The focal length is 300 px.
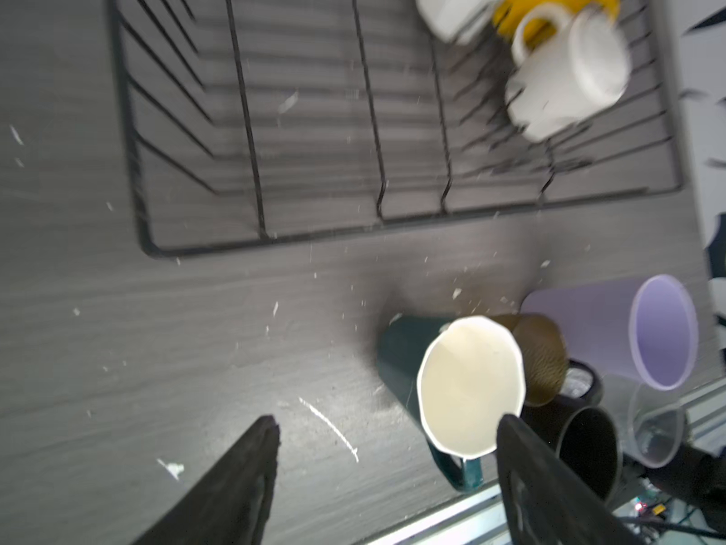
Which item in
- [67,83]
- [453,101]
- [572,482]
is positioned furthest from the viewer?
[453,101]

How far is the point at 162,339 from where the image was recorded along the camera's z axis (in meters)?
0.245

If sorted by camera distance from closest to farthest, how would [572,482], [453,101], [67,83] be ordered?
[572,482] → [67,83] → [453,101]

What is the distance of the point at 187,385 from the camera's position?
0.249 metres

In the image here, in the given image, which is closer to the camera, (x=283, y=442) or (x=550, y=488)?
(x=550, y=488)

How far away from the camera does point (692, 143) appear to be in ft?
1.721

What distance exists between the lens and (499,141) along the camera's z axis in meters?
0.345

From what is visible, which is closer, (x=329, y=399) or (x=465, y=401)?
(x=465, y=401)

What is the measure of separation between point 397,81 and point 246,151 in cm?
16.9

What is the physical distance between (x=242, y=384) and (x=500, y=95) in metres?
0.399

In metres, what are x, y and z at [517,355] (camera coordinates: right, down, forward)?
(0.110, 0.054, 0.209)

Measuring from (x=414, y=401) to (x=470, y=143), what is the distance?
272 millimetres

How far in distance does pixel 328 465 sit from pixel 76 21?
382mm

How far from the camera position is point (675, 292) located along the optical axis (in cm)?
24.6

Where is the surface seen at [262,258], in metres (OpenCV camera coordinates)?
(-0.084, -0.012, 0.267)

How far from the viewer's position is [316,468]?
275 millimetres

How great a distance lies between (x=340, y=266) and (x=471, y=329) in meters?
0.129

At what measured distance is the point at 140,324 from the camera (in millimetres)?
241

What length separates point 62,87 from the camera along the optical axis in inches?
9.09

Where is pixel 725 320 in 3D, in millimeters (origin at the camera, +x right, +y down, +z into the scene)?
(667, 84, 512)

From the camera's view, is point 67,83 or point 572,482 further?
point 67,83

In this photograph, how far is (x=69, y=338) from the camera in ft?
0.750

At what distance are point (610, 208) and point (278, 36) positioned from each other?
18.38 inches
